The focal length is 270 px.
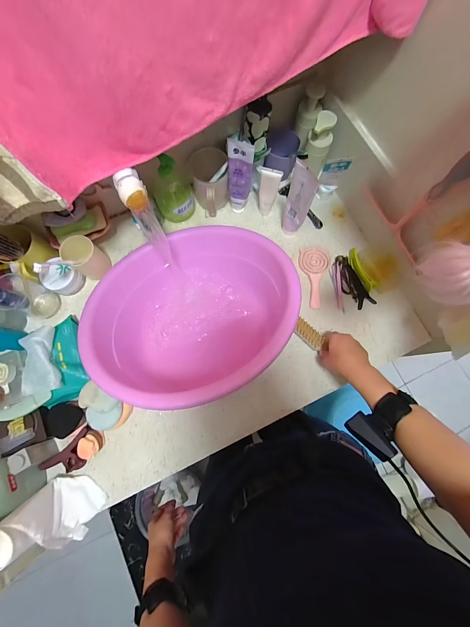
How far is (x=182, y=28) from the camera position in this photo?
27.8 cm

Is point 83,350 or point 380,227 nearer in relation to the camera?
point 83,350

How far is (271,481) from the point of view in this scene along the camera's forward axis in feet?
1.162

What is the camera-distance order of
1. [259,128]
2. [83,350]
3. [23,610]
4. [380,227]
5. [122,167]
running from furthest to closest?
[23,610]
[380,227]
[259,128]
[83,350]
[122,167]

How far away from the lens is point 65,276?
1.881ft

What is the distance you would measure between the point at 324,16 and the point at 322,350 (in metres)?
0.504

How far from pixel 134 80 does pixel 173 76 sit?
47 millimetres

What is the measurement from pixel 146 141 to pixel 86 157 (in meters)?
0.085

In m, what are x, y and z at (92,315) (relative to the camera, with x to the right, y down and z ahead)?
(-0.278, 0.004, 0.524)

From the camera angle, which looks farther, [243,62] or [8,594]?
[8,594]

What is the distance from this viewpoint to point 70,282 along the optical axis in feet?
1.884

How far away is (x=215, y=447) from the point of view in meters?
0.541

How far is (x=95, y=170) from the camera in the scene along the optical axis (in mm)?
389

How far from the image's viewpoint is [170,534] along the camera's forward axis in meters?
0.504

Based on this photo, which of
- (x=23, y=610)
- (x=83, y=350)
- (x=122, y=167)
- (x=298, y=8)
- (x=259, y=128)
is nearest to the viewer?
(x=298, y=8)

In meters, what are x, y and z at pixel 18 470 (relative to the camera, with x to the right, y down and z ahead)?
(-0.373, 0.271, 0.463)

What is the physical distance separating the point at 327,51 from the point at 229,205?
13.01 inches

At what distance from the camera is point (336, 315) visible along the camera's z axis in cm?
59.6

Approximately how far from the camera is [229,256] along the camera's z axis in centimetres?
65.0

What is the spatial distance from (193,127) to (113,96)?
0.117 metres

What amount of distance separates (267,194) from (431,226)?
0.318 metres

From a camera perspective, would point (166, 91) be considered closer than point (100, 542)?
Yes

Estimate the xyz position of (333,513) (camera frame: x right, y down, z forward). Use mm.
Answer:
(118, 239, 320)
